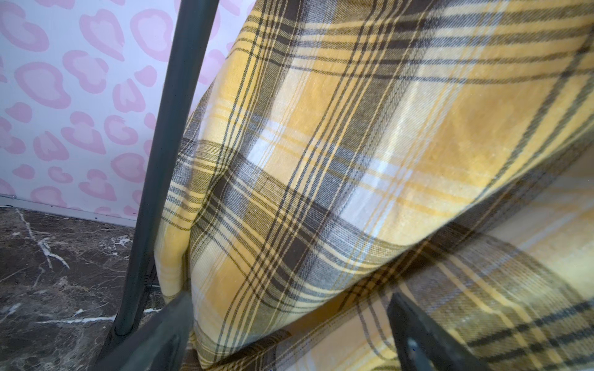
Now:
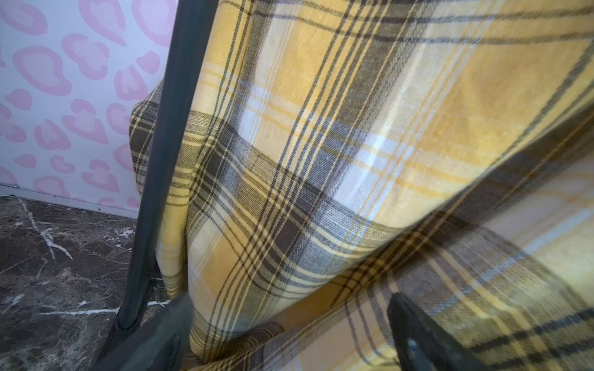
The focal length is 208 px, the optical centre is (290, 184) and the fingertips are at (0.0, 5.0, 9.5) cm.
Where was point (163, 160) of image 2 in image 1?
[159, 173]
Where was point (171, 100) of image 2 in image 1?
[167, 116]
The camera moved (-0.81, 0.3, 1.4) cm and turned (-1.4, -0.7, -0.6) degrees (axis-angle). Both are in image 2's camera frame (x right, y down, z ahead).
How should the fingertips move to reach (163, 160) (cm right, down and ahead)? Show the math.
In image 1: (159, 173)
Lens distortion: small
Without the rotation = (159, 173) rotated by (1.4, 0.7, 0.6) degrees = (162, 167)
Shift in y = 167 - 160 = 7 px, too small to triangulate
Estimated depth ≈ 18.6 cm
Right of the camera ≈ -11.4 cm
Down from the camera ≈ -2.0 cm
From the fingertips = (right, down, depth) - fingertips = (-11.4, -2.0, 18.6) - (0.0, 5.0, 9.5) = (-11.4, -7.0, 9.1) cm
Is that point where the fingertips would close? no
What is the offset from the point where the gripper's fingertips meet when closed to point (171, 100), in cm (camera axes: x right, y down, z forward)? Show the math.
In image 1: (167, 116)
Lens distortion: small
Without the rotation = (167, 116) rotated by (1.4, 0.7, 0.6) degrees = (170, 110)
Shift in y = 110 - 100 = 10 px
Pixels from centre = 110 - 184 = -74 px
Depth = (focal length × move down - pixels from centre × move ahead) / shift = (208 × 0.3 - (-74) × 1.4) / 10 = (62.4 - (-103.6)) / 10 = 166 / 10 = 16.6 cm
Right of the camera ≈ -9.5 cm
Down from the camera ≈ -6.4 cm
From the fingertips = (right, down, depth) - fingertips = (-9.5, -6.4, 16.6) - (0.0, 5.0, 9.5) = (-9.5, -11.4, 7.1) cm
Is that point where the fingertips would close? no
